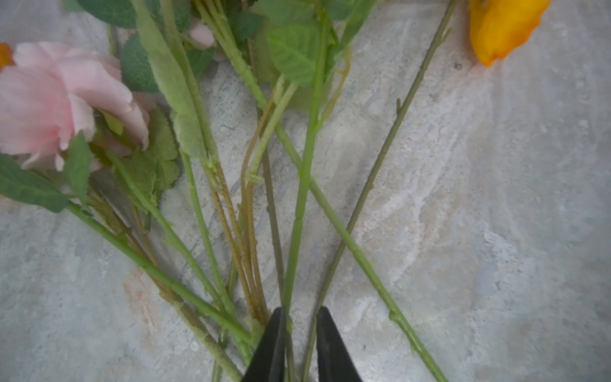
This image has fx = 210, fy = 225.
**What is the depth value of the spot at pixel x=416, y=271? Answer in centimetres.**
13.5 cm

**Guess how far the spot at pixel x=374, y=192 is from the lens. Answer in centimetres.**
14.3 cm

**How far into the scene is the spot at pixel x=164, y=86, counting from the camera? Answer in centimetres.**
8.7 cm

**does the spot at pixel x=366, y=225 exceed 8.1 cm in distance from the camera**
Yes

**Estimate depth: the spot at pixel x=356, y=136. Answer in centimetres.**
14.8 cm

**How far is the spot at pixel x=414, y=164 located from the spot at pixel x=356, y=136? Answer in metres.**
0.042 m

